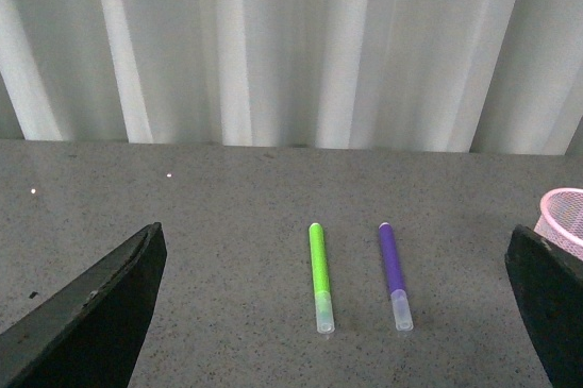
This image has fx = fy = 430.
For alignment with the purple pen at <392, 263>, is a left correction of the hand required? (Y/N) N.
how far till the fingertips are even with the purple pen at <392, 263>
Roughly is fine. 25cm.
